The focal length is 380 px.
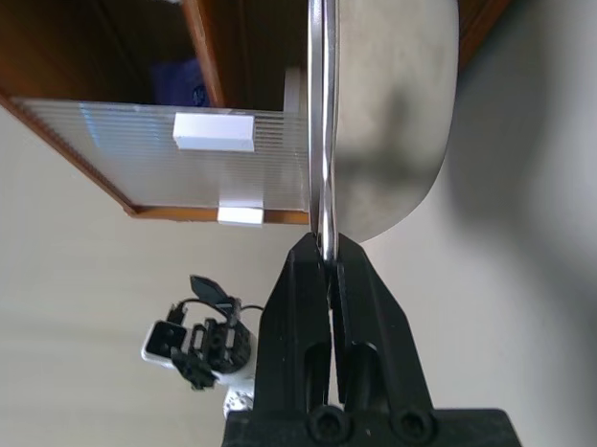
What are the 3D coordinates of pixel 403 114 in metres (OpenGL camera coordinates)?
(0.034, 0.035, -0.121)

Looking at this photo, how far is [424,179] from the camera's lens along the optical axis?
0.14m

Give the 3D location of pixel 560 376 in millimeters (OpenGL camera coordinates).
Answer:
(121, -71, -175)

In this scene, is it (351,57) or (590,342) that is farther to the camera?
(590,342)

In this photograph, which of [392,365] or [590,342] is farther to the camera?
[590,342]

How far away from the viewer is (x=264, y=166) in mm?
393

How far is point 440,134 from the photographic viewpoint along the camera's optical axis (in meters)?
0.14

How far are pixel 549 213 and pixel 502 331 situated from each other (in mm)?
76

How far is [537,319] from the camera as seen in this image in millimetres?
190

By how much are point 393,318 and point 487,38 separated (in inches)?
8.39

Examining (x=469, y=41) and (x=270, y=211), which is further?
(x=270, y=211)

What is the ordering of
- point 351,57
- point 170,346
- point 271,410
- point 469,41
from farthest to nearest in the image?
point 170,346
point 469,41
point 351,57
point 271,410

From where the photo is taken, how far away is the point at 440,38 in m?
0.12

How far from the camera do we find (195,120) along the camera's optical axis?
0.31 meters

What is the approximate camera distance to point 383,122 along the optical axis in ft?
0.36

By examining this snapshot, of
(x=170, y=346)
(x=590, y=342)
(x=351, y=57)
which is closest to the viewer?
(x=351, y=57)

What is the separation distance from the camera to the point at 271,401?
0.207 feet

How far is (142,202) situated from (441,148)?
451 millimetres

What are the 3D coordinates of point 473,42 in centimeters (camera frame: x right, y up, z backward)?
(10.4, 10.7, -22.3)

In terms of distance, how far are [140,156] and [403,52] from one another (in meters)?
0.31

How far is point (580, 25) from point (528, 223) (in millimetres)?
90

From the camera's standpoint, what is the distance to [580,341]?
166 mm

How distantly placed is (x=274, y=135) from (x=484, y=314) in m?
0.21
